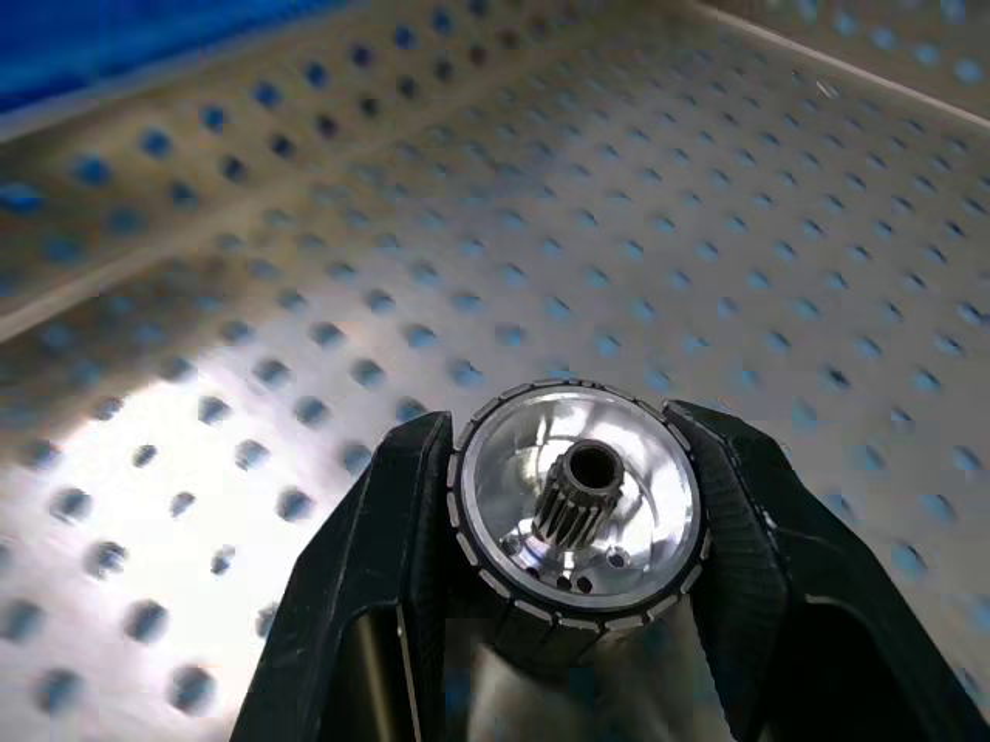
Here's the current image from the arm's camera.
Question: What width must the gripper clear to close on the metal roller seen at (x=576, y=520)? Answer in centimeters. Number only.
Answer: 3.4

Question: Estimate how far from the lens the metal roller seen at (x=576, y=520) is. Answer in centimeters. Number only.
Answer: 8.3

